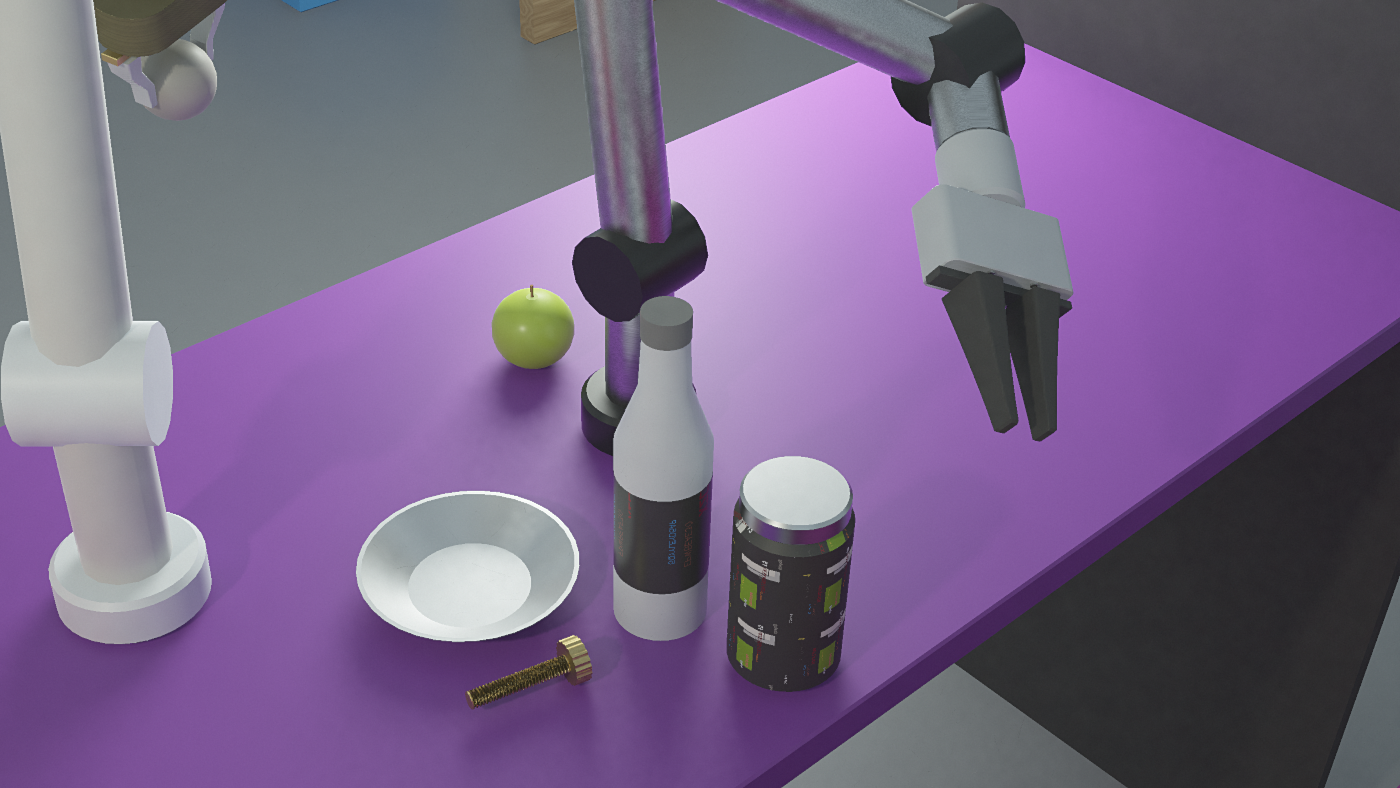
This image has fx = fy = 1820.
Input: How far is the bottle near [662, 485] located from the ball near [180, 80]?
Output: 0.464 m
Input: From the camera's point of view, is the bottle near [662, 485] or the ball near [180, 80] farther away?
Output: the ball
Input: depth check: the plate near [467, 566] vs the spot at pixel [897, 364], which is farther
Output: the spot at pixel [897, 364]
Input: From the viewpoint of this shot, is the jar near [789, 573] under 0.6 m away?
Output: no
